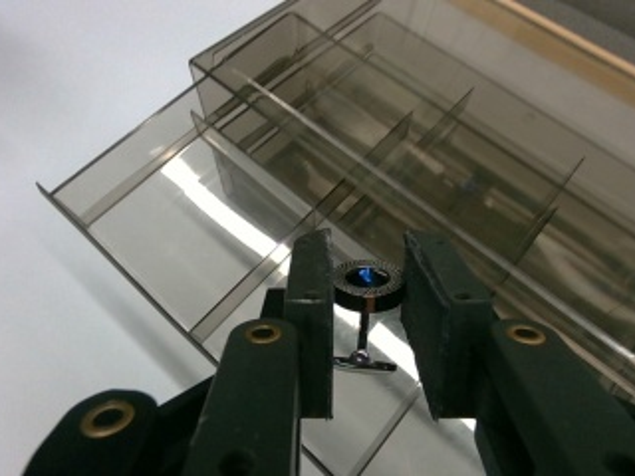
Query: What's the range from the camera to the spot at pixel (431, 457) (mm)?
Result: 207 millimetres.
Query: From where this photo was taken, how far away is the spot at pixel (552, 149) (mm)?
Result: 234 millimetres.
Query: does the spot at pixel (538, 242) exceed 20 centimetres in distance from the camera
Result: Yes.
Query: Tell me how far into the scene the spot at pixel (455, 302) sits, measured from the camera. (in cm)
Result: 7.2 centimetres.
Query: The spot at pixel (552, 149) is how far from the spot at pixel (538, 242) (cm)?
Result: 5.4 centimetres.
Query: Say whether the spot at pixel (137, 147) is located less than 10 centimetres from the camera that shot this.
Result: No.
